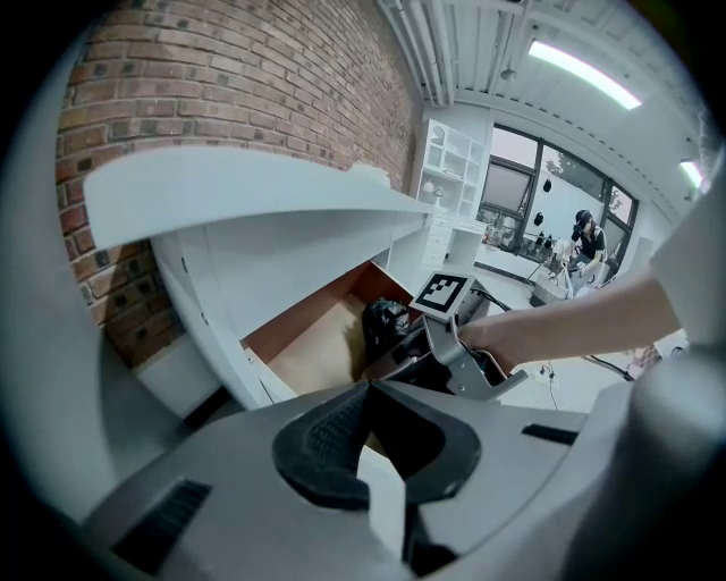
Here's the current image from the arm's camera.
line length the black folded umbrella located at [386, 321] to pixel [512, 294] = 242.8 centimetres
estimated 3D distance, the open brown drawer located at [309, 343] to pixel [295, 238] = 20.1 centimetres
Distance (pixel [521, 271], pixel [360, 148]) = 316.5 centimetres
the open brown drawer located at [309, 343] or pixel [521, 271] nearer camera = The open brown drawer located at [309, 343]
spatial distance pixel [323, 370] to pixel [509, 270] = 345.6 centimetres
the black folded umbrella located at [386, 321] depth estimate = 28.8 centimetres
